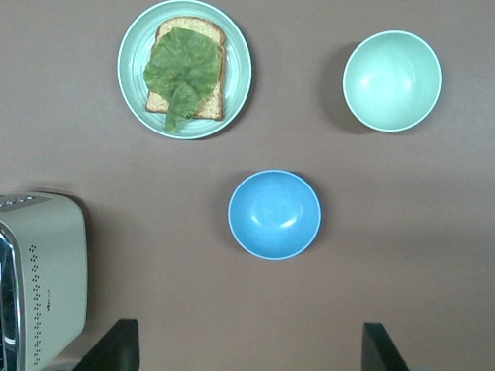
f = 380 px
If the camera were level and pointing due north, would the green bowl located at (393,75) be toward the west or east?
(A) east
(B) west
A
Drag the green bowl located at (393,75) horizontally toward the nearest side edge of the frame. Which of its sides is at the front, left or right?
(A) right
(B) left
A
